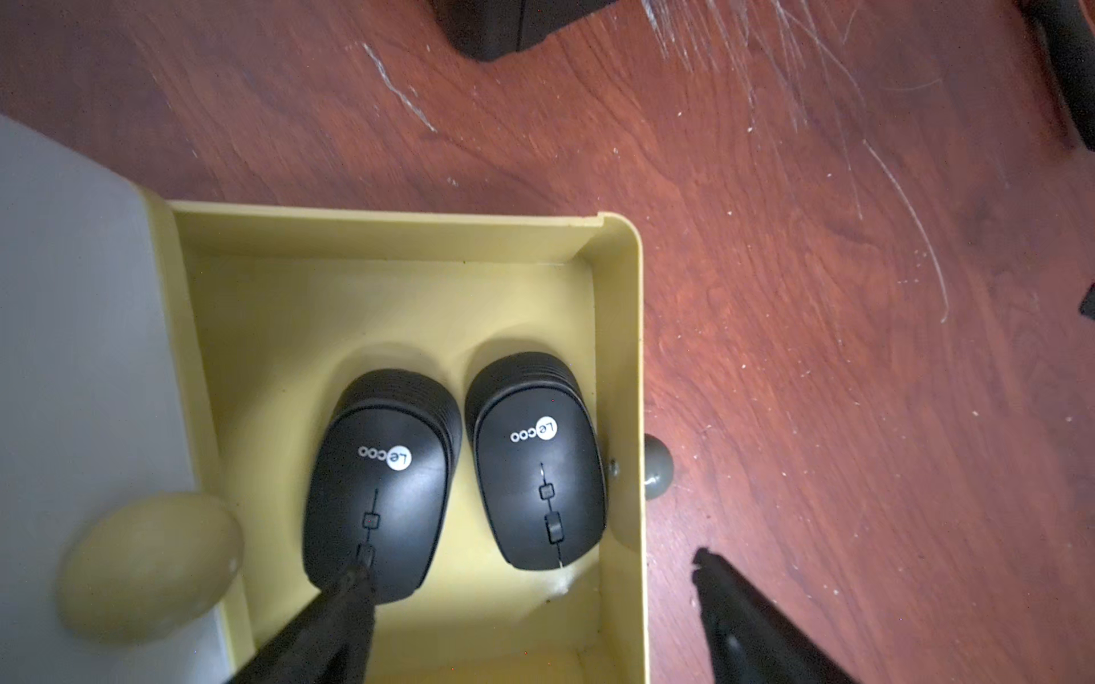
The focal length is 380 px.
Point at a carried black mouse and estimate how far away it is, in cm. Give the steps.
Pixel: (530, 426)
Edges: (477, 474), (597, 447)
Apparent span = √((597 − 477)² + (474 − 447)²) = 123 px
True span ≈ 5.6 cm
Distance from the camera = focal length × true span / apparent span = 380 × 5.6 / 123 = 17.3 cm
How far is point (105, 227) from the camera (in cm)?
9.3
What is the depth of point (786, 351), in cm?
22.2
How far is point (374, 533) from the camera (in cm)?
16.0
